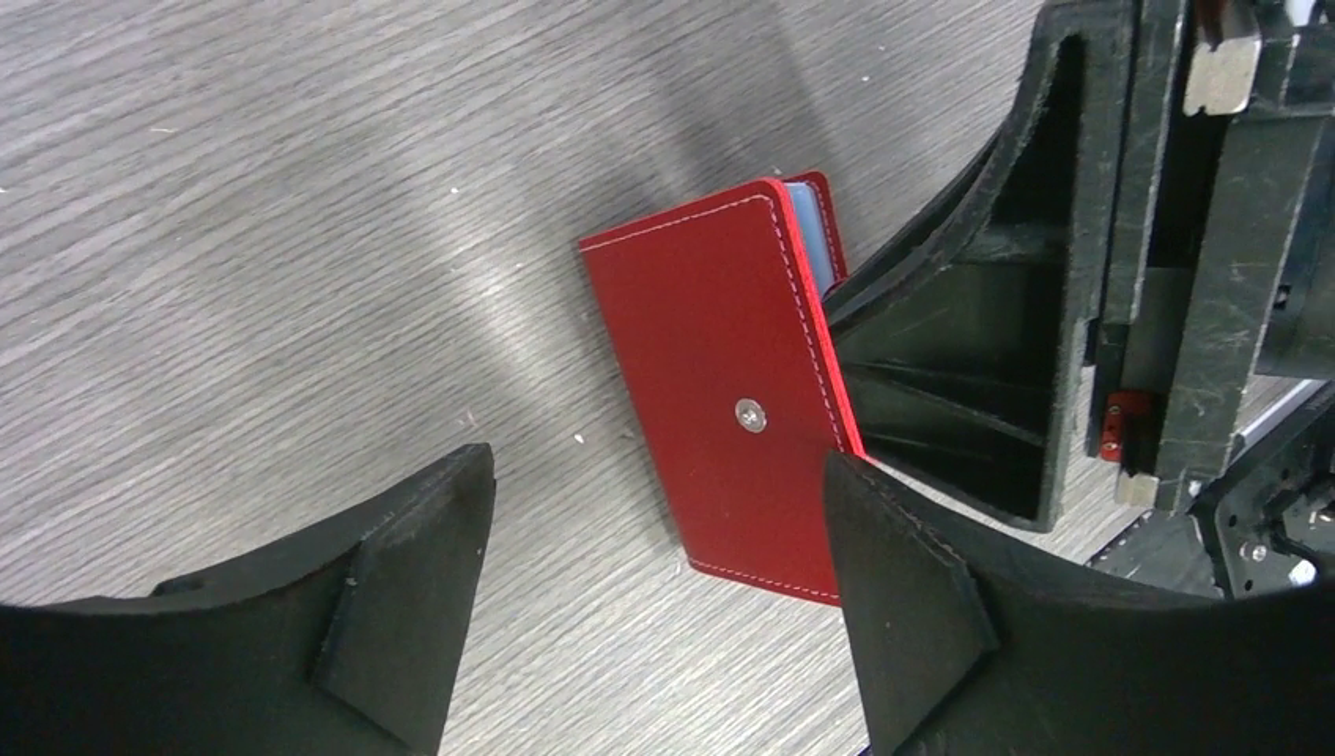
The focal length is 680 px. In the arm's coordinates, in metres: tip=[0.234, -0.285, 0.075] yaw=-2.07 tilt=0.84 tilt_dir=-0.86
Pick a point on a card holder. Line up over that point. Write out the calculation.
Card holder: at (710, 274)
Spot straight below the gripper: (582, 421)
Offset right in the image: about 0.015 m
Offset up in the image: about 0.042 m
Image right, in the arm's axes = (cos(yaw), sin(yaw)) = (cos(-2.07), sin(-2.07)) = (-0.479, -0.878)
Image up, in the arm's axes = (-sin(yaw), cos(yaw)) = (0.878, -0.479)
Move = offset right * image right + offset up * image up = 0.015 * (-0.479, -0.878) + 0.042 * (0.878, -0.479) = (0.030, -0.033) m
Goal = tip + move = (0.234, -0.285) + (0.030, -0.033) = (0.264, -0.318) m
Length of the move = sqrt(0.030^2 + (-0.033)^2) = 0.045 m
Lined up before the move (within 0.02 m)? 0.045 >= 0.02, so no
